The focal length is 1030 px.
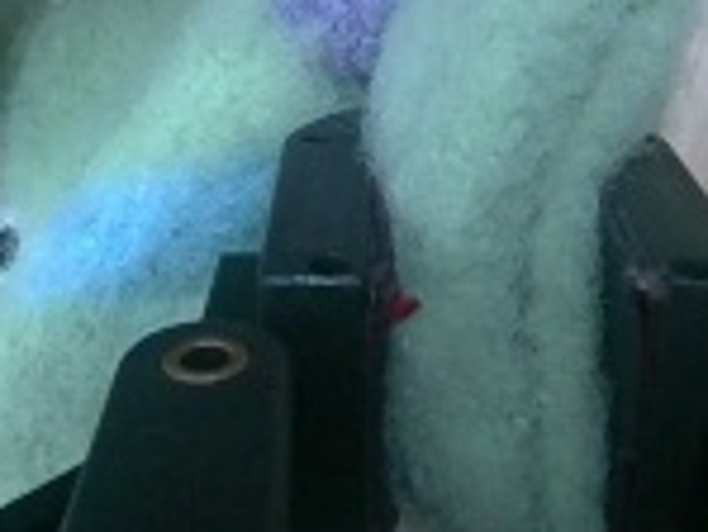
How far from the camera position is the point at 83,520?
56 mm

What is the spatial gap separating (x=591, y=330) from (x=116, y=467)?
0.040m

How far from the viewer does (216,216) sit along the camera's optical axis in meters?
0.100

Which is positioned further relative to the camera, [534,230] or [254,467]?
[534,230]

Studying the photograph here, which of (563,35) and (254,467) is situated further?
(563,35)

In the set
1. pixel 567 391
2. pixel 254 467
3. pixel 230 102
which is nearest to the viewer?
pixel 254 467

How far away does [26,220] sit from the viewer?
4.37 inches

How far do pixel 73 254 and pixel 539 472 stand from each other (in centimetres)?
4.8

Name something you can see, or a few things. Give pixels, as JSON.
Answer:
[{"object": "green glove", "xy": [83, 220]}]

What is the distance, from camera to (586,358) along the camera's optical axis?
83 millimetres

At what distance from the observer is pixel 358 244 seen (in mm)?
78

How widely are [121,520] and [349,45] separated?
0.208 ft

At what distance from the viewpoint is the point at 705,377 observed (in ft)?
0.247

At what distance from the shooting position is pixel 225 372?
69mm

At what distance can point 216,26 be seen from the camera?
0.358 ft

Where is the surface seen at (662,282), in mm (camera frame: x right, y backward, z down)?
(22, -73, 1)

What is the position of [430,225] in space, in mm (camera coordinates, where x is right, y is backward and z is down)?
(6, -85, -3)

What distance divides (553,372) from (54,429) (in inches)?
1.81
